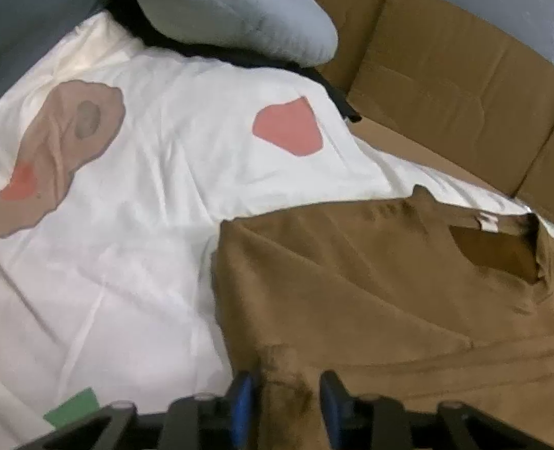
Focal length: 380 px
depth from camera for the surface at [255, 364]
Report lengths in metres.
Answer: Roughly 0.157 m.
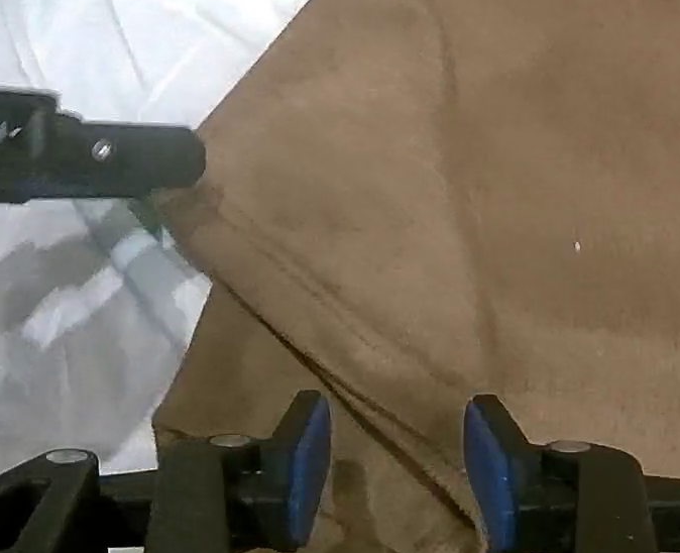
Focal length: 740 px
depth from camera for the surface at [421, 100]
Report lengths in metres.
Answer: Roughly 0.243 m.
